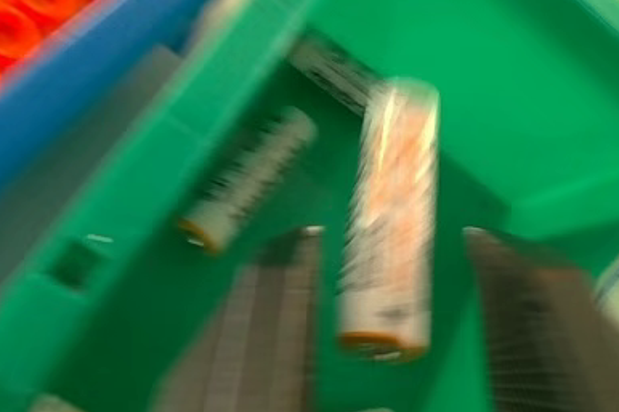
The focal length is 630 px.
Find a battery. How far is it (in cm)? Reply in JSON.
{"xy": [236, 193], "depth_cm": 17.1}
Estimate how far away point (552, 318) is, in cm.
6.8
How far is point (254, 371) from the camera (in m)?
0.06
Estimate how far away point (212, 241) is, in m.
0.16
